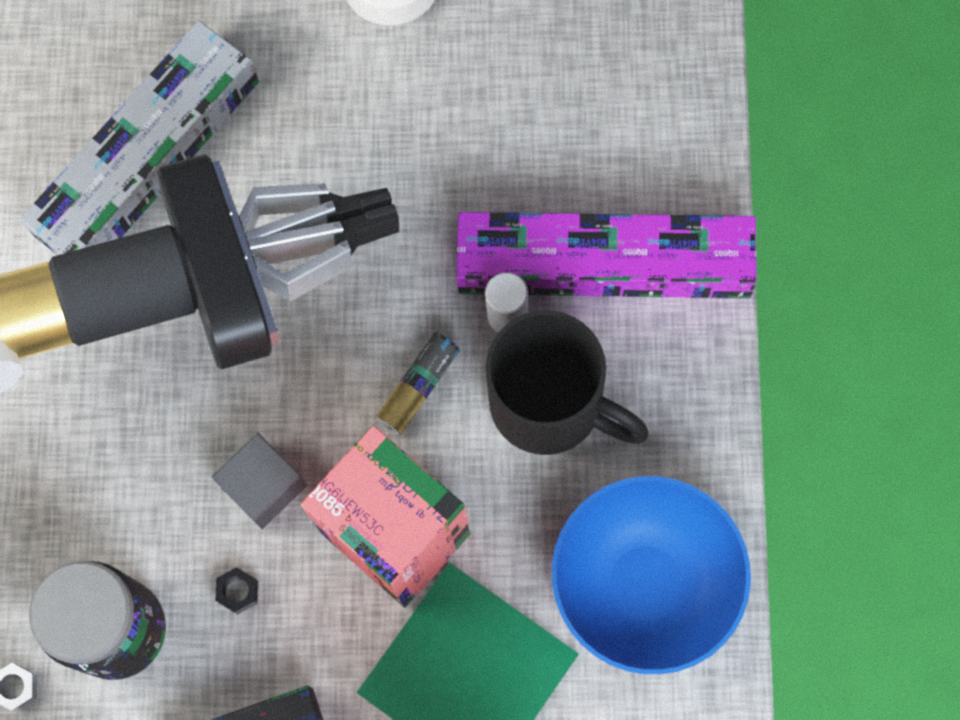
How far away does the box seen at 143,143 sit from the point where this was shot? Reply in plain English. Close to 122.8 cm.
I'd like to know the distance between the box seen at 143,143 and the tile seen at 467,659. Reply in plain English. Roughly 40.7 cm.
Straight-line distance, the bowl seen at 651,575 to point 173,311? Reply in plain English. 35.1 cm or so.
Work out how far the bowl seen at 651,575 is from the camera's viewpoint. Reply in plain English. Depth: 118.2 cm.
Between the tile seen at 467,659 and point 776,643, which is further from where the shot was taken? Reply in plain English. Point 776,643 is farther.
